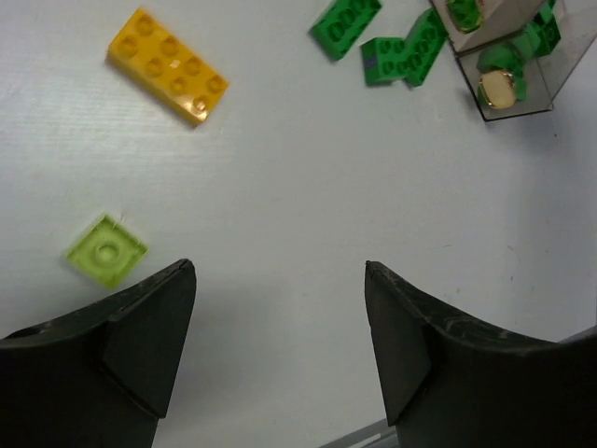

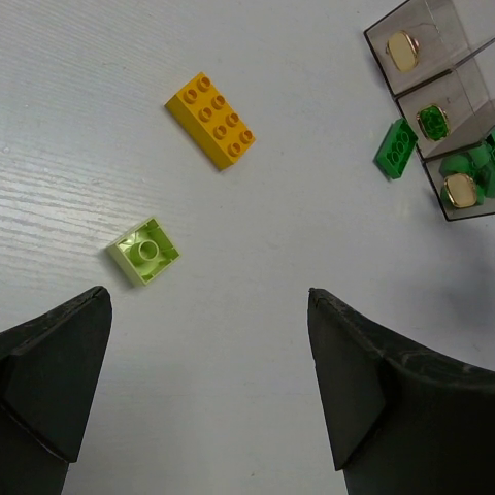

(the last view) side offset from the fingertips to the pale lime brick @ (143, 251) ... Left 4.5 centimetres.
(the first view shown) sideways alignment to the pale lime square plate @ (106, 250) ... Left 9.8 centimetres.
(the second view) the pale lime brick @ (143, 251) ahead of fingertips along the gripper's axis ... 8.1 centimetres.
